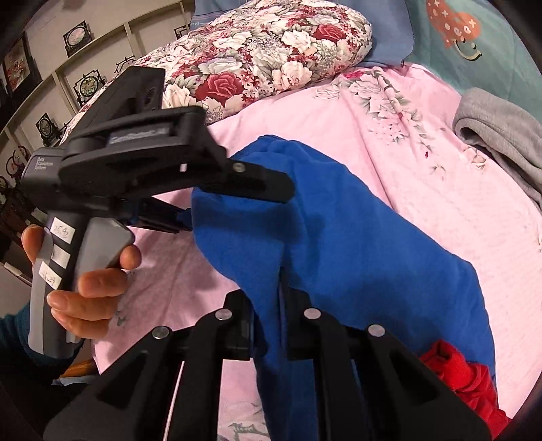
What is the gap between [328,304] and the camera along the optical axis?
0.409ft

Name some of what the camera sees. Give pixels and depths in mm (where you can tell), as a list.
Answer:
- red cloth (467,384)
- floral pillow (271,57): 291 mm

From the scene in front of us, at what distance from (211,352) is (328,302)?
91 millimetres

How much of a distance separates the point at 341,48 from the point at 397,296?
46.4 cm

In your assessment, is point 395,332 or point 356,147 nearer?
point 395,332

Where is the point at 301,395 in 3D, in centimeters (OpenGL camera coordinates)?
(2.1, -10.9, -9.6)

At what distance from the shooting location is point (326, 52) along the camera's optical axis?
0.308 meters

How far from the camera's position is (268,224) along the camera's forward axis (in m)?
0.140

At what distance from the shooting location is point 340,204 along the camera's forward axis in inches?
6.00

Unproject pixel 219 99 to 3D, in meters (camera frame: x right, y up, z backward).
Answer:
(-0.082, 0.202, -0.299)

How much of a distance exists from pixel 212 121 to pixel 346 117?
22.2cm

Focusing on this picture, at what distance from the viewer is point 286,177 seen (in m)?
0.118

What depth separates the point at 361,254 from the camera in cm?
13.5

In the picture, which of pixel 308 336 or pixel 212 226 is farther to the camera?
pixel 212 226

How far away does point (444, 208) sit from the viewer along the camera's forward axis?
164 millimetres

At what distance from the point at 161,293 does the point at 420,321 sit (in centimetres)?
20.7

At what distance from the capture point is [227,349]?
65 millimetres

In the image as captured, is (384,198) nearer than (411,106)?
Yes
